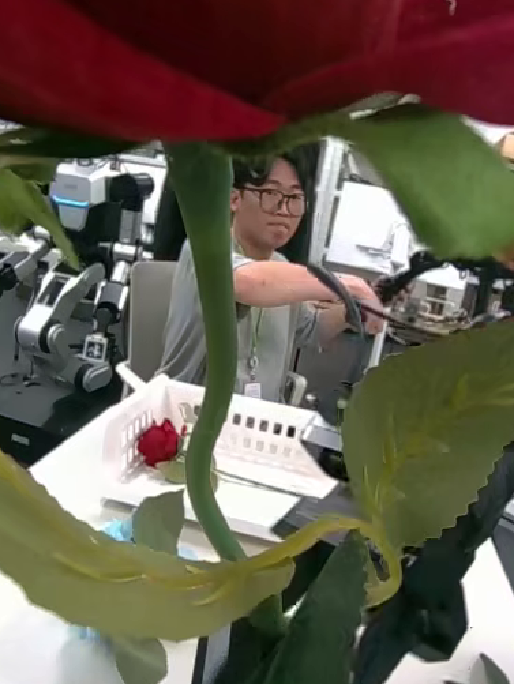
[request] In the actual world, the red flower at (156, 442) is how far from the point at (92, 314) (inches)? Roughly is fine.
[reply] Just about 62 in.
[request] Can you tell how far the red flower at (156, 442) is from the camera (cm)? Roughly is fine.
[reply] 83 cm from the camera.
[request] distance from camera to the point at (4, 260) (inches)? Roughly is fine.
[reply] The point at (4, 260) sits about 90 in away.
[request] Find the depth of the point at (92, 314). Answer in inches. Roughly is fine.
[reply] 90 in, roughly.
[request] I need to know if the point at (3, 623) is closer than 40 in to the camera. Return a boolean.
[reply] True
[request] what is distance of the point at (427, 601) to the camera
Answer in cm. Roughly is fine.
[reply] Approximately 26 cm.
